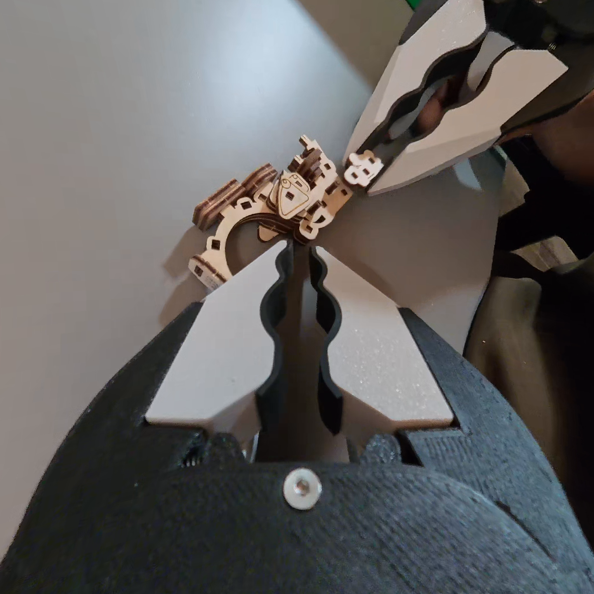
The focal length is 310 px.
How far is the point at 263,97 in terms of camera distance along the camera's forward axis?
16.2cm

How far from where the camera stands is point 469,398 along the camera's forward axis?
6.9cm

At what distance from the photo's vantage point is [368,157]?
14.9cm

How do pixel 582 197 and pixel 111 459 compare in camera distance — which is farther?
pixel 582 197

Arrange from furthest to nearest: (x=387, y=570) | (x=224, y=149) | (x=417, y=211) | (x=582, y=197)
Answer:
(x=582, y=197)
(x=417, y=211)
(x=224, y=149)
(x=387, y=570)

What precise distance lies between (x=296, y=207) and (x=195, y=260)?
48mm

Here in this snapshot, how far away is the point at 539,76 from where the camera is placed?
132 mm

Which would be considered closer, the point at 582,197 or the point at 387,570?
the point at 387,570

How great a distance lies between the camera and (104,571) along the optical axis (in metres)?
0.045

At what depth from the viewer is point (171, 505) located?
51 millimetres

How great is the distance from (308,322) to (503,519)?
0.366ft

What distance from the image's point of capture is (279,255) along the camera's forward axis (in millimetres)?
119

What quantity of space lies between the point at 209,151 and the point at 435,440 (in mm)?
141

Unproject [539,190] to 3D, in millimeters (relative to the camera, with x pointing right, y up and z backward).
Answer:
(238, 106, -293)

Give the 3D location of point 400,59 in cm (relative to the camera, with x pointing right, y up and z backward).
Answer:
(5.0, 11.6, -14.3)

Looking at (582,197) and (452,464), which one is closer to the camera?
(452,464)

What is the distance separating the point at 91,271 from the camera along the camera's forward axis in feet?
0.366

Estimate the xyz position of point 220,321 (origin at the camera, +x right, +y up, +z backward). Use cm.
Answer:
(-2.2, -0.6, -9.0)

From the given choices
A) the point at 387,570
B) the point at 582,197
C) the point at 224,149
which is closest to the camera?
the point at 387,570

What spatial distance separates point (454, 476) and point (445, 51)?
177 millimetres

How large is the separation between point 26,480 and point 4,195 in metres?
0.087

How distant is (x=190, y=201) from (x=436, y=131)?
0.383 ft

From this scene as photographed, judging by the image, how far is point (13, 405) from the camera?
97 mm
